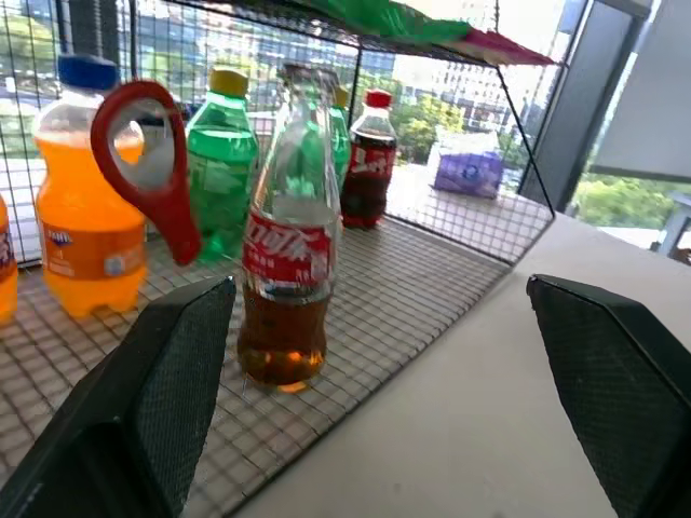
How far is the bottle at pixel (286, 248) away from the point at (380, 291)? 6.6 inches.
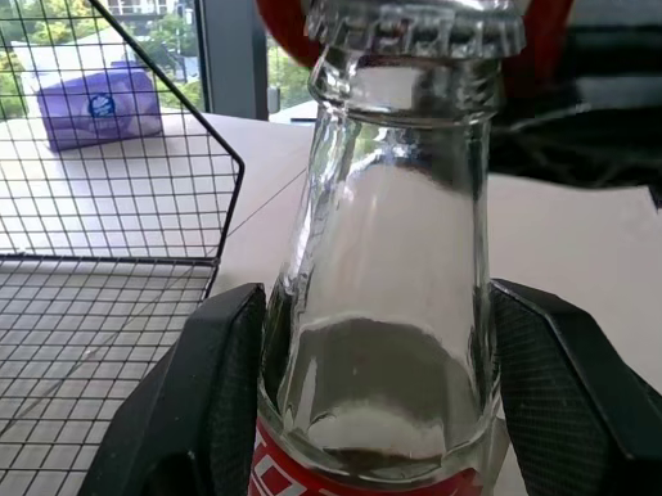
How far is the metal cap at pixel (413, 17) away from the point at (351, 141)? 0.8 inches.
